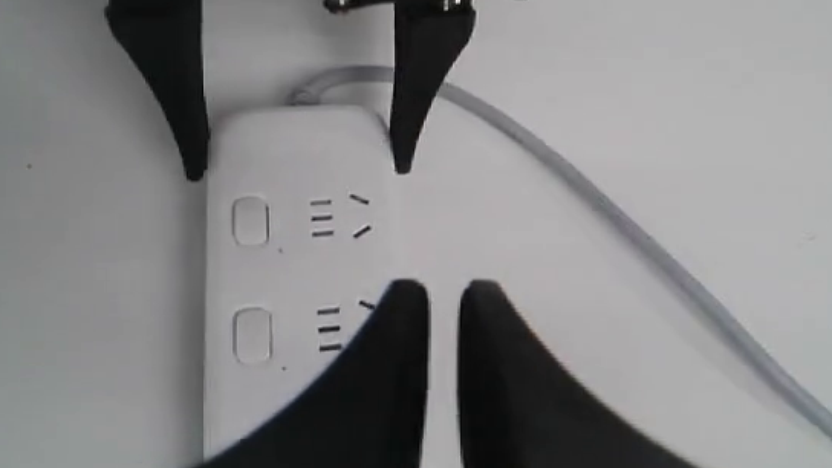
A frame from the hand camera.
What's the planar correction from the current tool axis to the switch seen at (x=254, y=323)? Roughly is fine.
Left: 6cm / down: 7cm.
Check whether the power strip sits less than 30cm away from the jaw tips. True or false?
True.
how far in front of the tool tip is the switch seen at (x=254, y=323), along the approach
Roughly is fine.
12cm.
